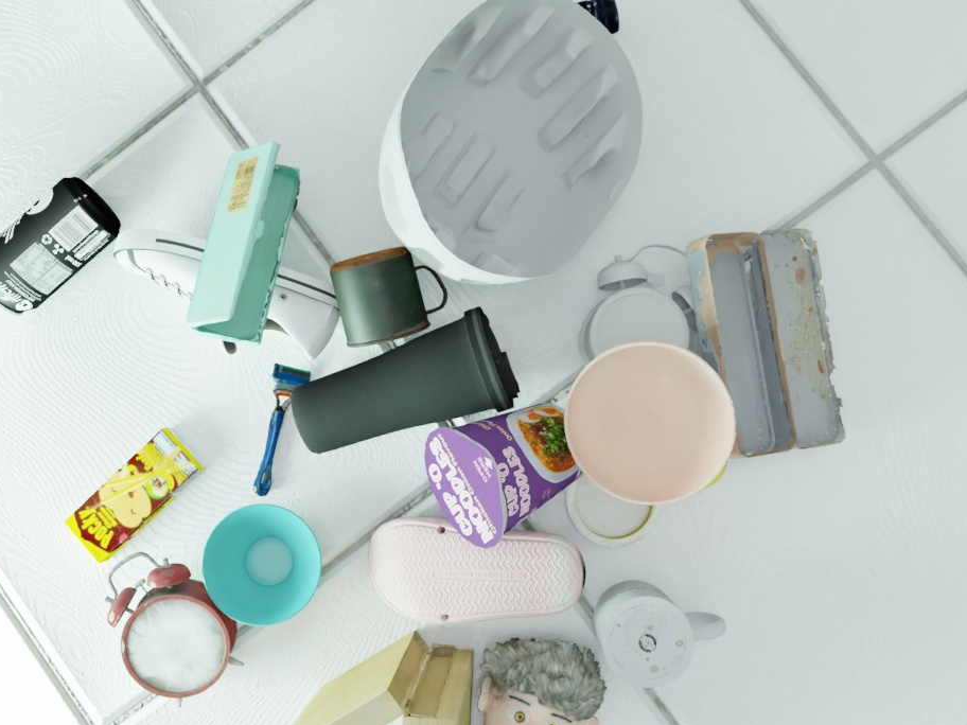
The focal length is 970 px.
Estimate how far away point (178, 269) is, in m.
0.95
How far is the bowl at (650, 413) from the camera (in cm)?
89.9
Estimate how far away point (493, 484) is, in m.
0.87
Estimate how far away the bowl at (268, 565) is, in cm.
99.9
